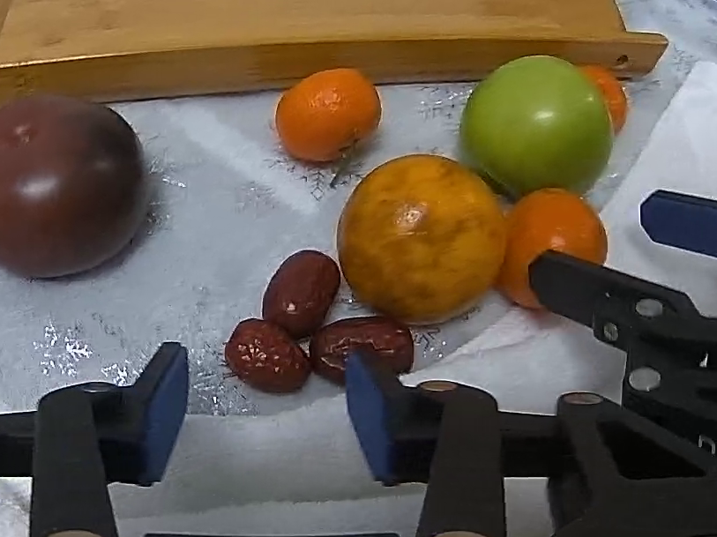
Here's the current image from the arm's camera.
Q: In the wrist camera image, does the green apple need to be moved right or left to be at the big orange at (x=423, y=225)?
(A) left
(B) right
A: (A)
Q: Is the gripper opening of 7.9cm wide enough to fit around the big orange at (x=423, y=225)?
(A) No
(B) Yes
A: (B)
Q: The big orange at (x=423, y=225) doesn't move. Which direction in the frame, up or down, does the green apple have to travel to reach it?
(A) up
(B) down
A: (B)
